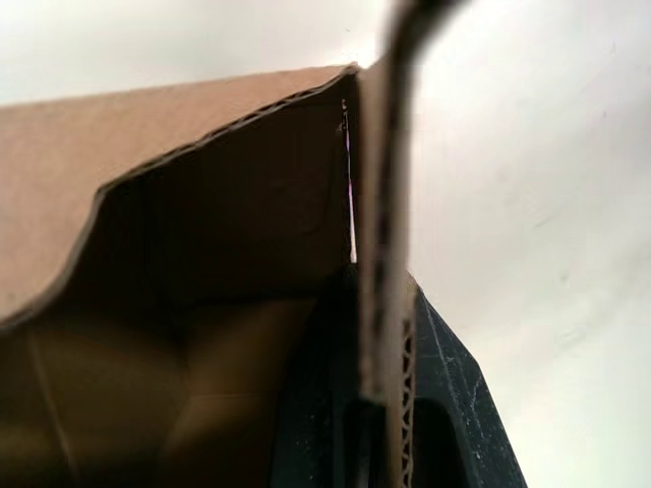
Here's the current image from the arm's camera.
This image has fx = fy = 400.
distance from pixel [603, 280] to pixel [473, 191]? Answer in cm. Reply in plain English. Close to 6.8 cm.
Depth estimate for pixel [512, 127], please. Answer in cm. Reply in plain English. It's about 17.5 cm away.
For this image, determine the depth of pixel [572, 299]. Answer in cm. Reply in plain English. 16.9 cm.
Length of the straight line joining pixel [512, 127] and pixel [535, 326]? Answer in cm. Reply in plain English. Estimated: 8.7 cm.
How far is pixel [535, 326] from me, looking through this camera? Answer in cm. Reply in plain English. That's 16.7 cm.
Depth estimate for pixel [619, 262], please. Answer in cm. Reply in plain English. Roughly 17.1 cm.
how far away is pixel [603, 280] from the camera in this shot
Answer in cm. Reply in plain English. It's 17.0 cm away.
So how far is pixel [572, 299] from pixel [619, 262]? Answer in cm. Reply in plain English. 2.7 cm or so.
